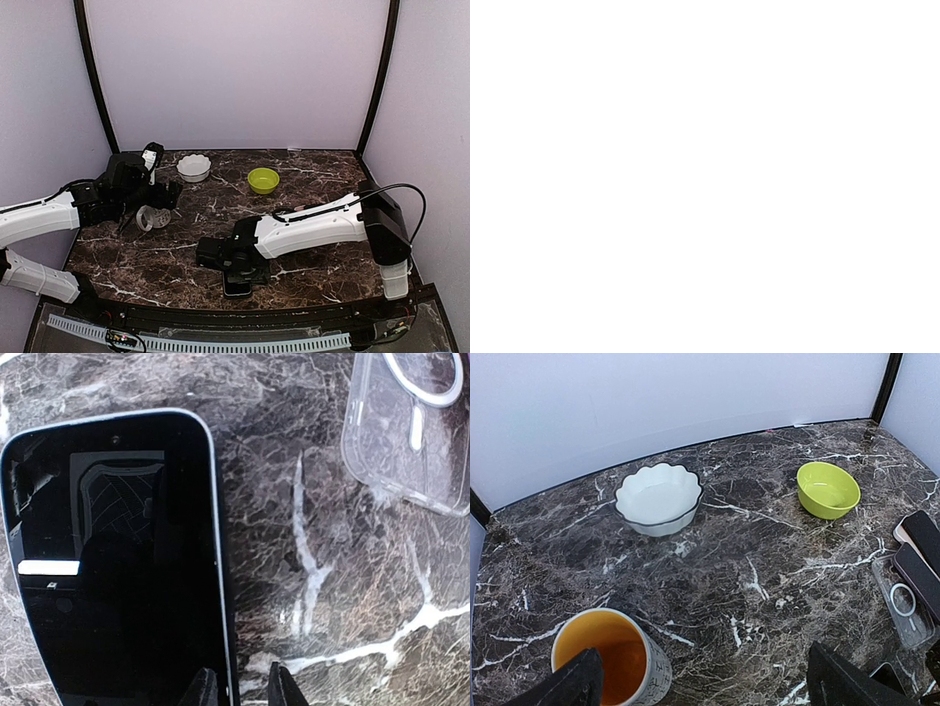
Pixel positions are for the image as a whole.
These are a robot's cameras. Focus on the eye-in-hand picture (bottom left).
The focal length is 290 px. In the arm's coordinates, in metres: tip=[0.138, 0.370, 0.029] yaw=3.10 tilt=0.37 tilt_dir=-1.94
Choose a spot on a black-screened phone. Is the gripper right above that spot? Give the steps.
Black-screened phone: at (113, 573)
Spot straight below the gripper: (238, 656)
Error right in the picture ~ -0.045 m
Error up in the picture ~ 0.036 m
Picture right, in the arm's axes = (cos(yaw), sin(yaw)) = (cos(3.10), sin(3.10)) = (-0.999, 0.042)
Picture up, in the arm's axes = (-sin(yaw), cos(yaw)) = (-0.042, -0.999)
Move = error right * picture right + error up * picture up = -0.045 * (-0.999, 0.042) + 0.036 * (-0.042, -0.999) = (0.043, -0.038) m
Target = tip + move = (0.138, 0.370) + (0.043, -0.038) = (0.181, 0.332) m
Distance to move = sqrt(0.043**2 + (-0.038)**2) = 0.057 m
Lined up (within 0.02 m)? 0.057 >= 0.02, so no
